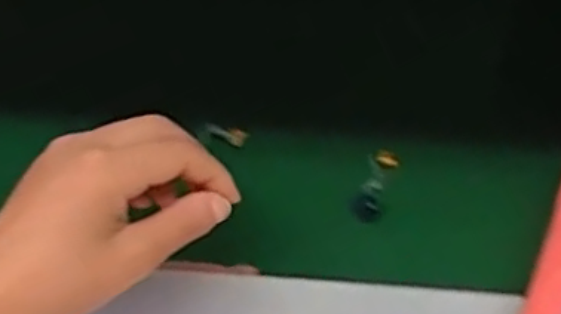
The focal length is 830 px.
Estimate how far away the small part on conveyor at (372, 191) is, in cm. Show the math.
Endpoints: (389, 151), (362, 221)
True span ≈ 4.8 cm
Apparent span = √((389 - 362)² + (221 - 151)²) = 75 px
Depth = focal length × true span / apparent span = 830 × 4.8 / 75 = 53.1 cm
